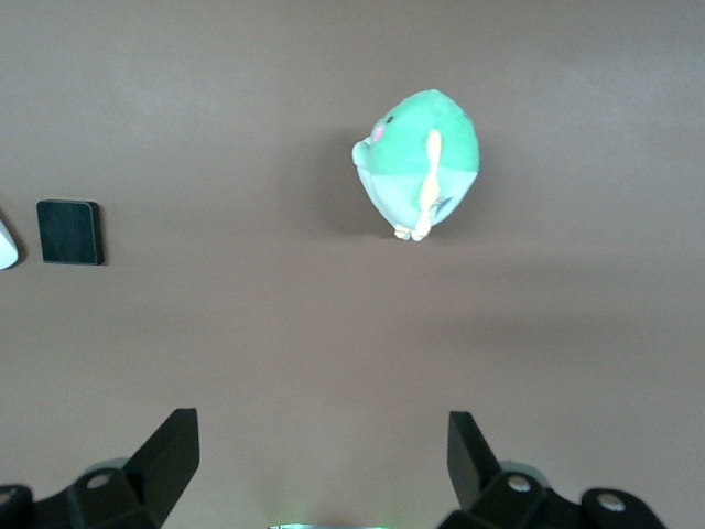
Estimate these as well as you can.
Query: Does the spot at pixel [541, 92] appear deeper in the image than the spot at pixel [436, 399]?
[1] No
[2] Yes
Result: 1
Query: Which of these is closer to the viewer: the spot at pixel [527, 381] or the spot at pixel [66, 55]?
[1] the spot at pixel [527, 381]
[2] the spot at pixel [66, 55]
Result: 2
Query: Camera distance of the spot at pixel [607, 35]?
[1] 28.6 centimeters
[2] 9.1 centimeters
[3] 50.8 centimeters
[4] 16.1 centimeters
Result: 3
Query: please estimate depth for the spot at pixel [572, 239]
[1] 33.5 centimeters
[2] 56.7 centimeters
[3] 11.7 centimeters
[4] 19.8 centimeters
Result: 2
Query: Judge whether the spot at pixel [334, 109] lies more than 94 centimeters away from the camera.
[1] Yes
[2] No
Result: 2
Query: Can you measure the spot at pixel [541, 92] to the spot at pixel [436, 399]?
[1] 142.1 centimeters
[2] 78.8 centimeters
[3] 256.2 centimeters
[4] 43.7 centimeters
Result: 4
